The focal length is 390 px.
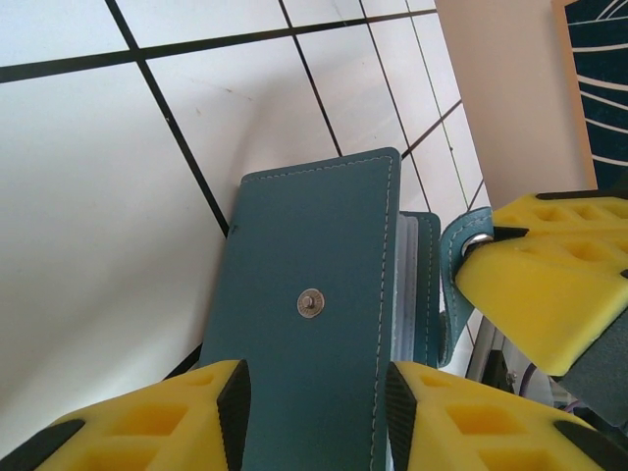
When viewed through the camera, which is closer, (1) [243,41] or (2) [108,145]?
(2) [108,145]

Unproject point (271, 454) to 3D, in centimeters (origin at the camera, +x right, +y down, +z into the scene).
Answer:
(-1.1, 5.7, 10.1)

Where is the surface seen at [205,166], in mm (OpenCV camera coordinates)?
(-41, -28, 151)

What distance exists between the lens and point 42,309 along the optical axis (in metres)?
0.10

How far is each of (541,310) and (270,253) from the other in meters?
0.08

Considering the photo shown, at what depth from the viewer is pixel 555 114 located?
1.483ft

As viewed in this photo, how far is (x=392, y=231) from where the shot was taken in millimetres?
112

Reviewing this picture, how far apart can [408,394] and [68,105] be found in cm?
12.1

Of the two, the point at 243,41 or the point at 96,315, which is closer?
the point at 96,315

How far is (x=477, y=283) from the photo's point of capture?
11.0cm

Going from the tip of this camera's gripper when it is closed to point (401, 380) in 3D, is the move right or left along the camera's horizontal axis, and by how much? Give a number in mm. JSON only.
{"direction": "right", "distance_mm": 17}

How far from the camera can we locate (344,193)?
0.13 metres

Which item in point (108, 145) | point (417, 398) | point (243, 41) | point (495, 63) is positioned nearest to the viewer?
point (417, 398)

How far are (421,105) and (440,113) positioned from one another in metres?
0.05

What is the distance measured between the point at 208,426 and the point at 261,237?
80 millimetres

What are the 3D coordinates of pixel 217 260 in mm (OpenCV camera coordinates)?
(-36, 9, 149)

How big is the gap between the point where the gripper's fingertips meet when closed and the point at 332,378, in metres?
0.009

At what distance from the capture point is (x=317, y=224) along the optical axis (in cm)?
12.7

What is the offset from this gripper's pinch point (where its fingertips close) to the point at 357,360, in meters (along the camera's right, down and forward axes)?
(0.010, -0.002, 0.007)

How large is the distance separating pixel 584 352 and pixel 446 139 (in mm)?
320

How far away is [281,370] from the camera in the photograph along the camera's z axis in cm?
11.0

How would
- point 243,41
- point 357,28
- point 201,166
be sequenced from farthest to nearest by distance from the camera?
point 357,28, point 243,41, point 201,166

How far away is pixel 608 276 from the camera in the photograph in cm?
9.3

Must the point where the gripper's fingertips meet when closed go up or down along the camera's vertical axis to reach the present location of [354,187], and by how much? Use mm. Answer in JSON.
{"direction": "up", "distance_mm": 50}

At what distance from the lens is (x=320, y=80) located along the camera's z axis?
0.728ft

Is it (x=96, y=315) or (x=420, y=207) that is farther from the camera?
(x=420, y=207)

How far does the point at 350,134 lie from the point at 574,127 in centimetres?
36.0
